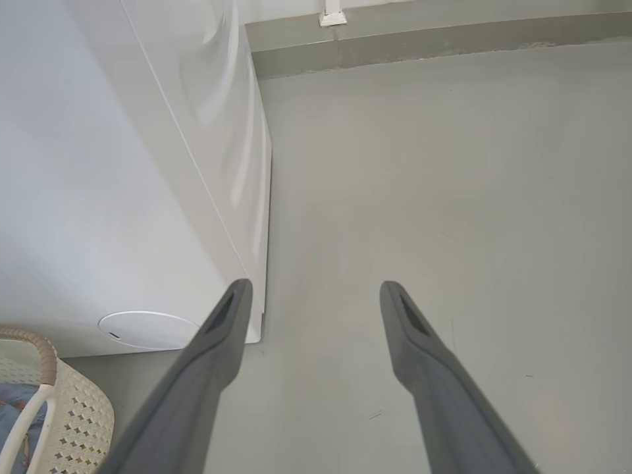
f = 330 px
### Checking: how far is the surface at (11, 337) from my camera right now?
29.3cm.

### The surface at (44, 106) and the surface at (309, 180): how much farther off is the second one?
43.0cm behind.

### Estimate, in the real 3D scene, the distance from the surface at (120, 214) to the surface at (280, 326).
Roughly 25.9cm in a straight line.

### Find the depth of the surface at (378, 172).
It's roughly 56.6cm from the lens.

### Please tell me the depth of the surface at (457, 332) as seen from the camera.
Estimated at 38.1cm.

